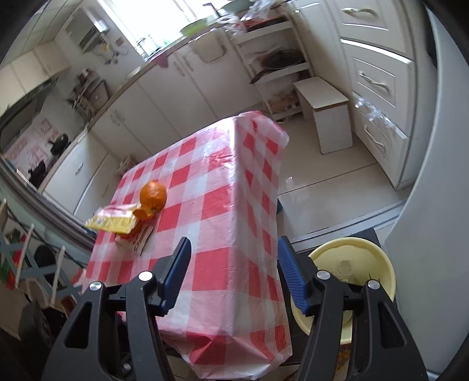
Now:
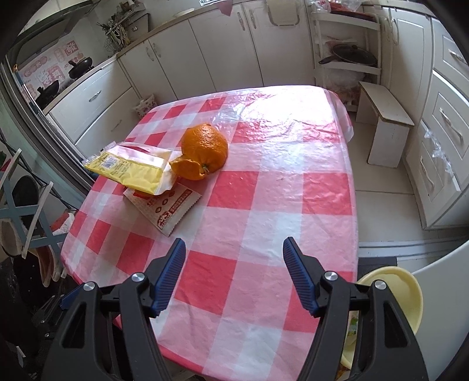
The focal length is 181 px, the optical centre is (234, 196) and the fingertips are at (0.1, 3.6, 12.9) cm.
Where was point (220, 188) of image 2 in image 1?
[163, 219]
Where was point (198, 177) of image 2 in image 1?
[149, 217]
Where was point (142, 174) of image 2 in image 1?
[120, 223]
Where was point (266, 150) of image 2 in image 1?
[186, 186]
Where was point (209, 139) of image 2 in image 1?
[151, 191]
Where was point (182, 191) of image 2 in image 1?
[144, 227]
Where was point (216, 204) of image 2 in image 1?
[161, 229]
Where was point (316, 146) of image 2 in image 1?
[215, 171]
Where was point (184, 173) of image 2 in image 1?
[142, 217]
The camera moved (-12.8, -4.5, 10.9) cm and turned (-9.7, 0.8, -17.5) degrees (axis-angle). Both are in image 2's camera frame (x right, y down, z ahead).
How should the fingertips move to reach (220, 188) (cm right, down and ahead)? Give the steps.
Same point in image 1: (163, 219)
Lens distortion: too large to triangulate
Depth by eye ≈ 22.5 cm
Right of the camera = (x - centre x) · depth / focal length = (220 - 234) · 22.5 / 181 = -1.7 cm
Down from the camera = (y - centre y) · depth / focal length = (188 - 196) · 22.5 / 181 = -1.0 cm
From the fingertips = (right, down, depth) - fingertips = (-1.7, -1.0, 22.5) - (0.1, 3.6, 12.9) = (-1.8, -4.6, 9.6) cm
Between the fingers? no
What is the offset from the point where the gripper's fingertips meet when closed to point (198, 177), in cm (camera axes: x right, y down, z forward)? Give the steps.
Same point in image 1: (149, 217)
Lens distortion: too large to triangulate
Depth by eye ≈ 21.3 cm
Right of the camera = (x - centre x) · depth / focal length = (198 - 234) · 21.3 / 181 = -4.2 cm
Down from the camera = (y - centre y) · depth / focal length = (177 - 196) · 21.3 / 181 = -2.2 cm
From the fingertips = (right, down, depth) - fingertips = (-4.2, -2.2, 21.3) - (0.1, 3.6, 12.9) = (-4.3, -5.8, 8.4) cm
Between the fingers? no
